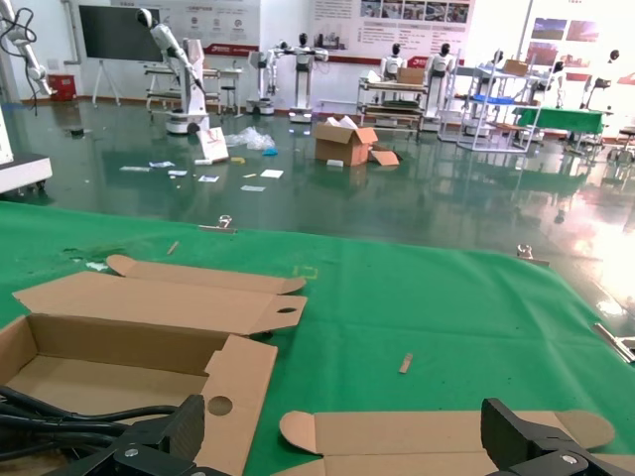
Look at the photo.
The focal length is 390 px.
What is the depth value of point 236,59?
Roughly 213 inches.
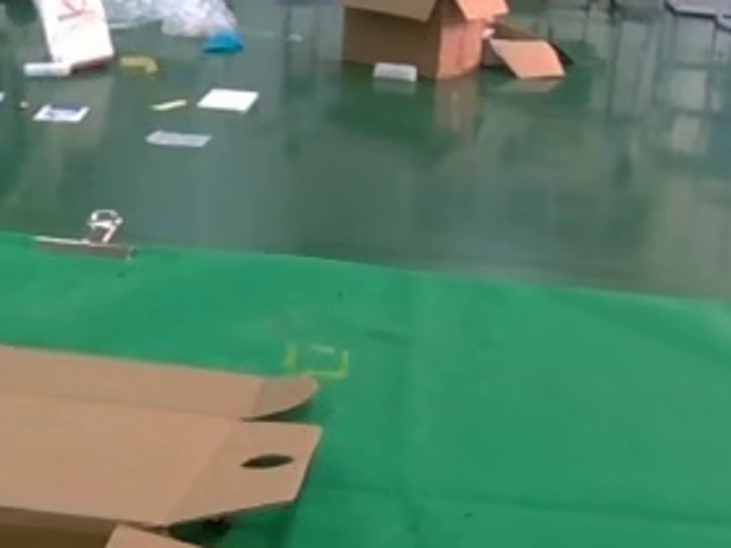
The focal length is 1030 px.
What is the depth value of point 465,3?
Roughly 156 inches.
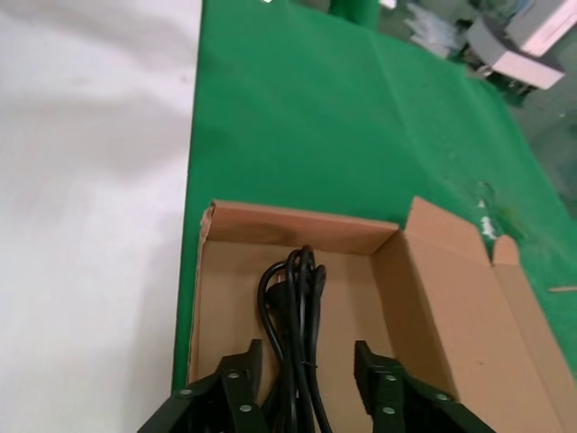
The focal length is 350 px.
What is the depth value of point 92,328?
Roughly 9 inches.
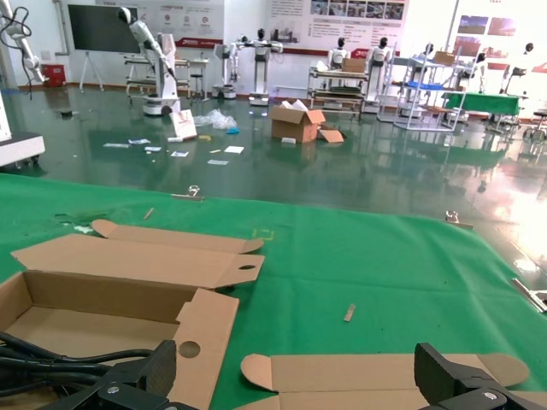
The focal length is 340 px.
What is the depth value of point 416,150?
Roughly 154 inches.
